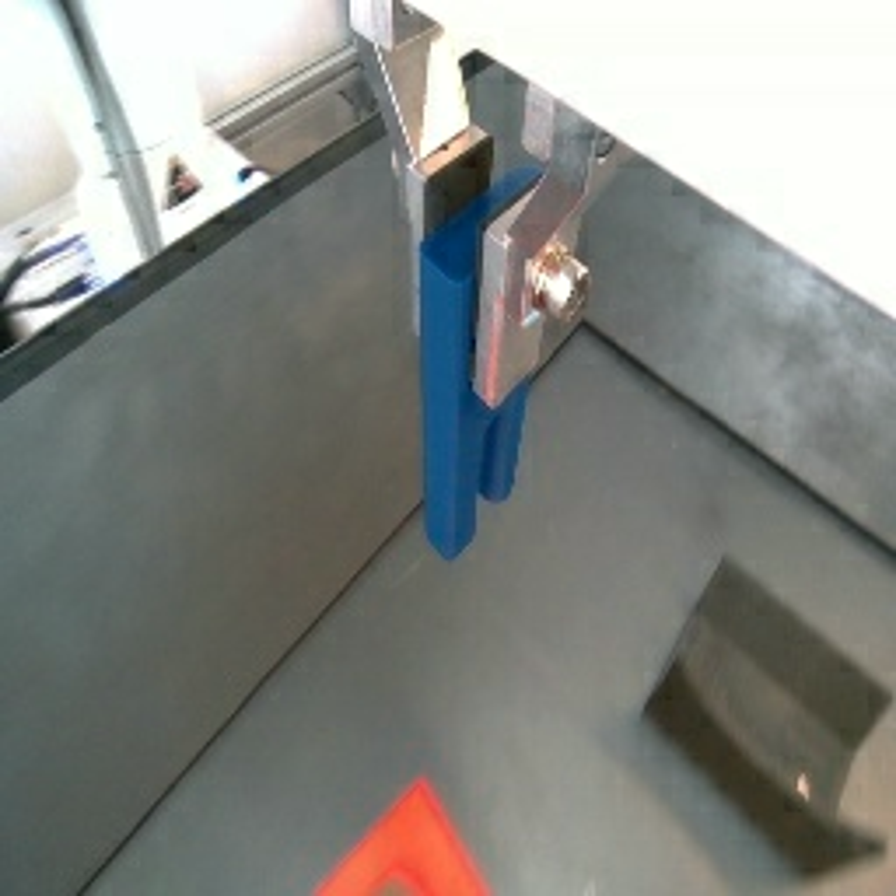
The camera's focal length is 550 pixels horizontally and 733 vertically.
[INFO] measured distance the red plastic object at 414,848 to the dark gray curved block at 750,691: 256 millimetres.
